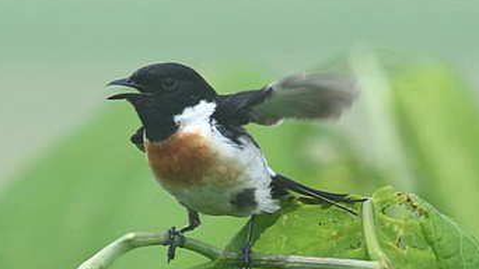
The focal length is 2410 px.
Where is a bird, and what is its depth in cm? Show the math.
Location: (223, 143)
Edges: (133, 135), (360, 199)
Size in pixels = sqrt((360 - 133)**2 + (199 - 135)**2) = 236 px
True size ~ 10.5 cm
Depth = focal length * true size / size in pixels = 2410 * 10.5 / 236 = 107.2 cm
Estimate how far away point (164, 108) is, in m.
1.076
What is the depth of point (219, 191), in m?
1.068
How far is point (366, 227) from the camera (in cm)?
106.4
